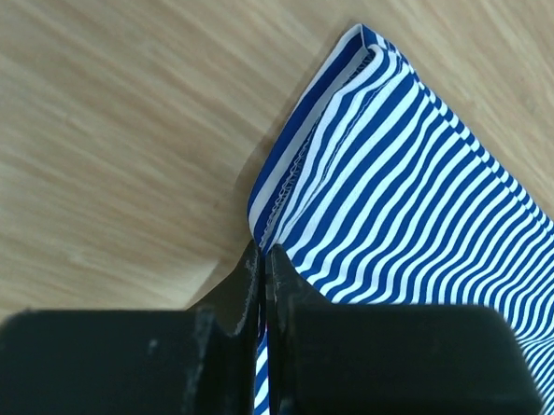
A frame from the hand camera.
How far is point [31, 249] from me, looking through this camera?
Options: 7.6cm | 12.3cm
12.3cm
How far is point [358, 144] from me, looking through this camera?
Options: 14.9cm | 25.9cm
14.9cm
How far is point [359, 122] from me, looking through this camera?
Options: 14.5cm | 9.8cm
14.5cm
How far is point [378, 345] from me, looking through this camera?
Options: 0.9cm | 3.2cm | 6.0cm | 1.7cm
3.2cm
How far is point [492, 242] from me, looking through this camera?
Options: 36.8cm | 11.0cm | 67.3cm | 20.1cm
20.1cm
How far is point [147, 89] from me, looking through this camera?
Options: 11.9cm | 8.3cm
11.9cm
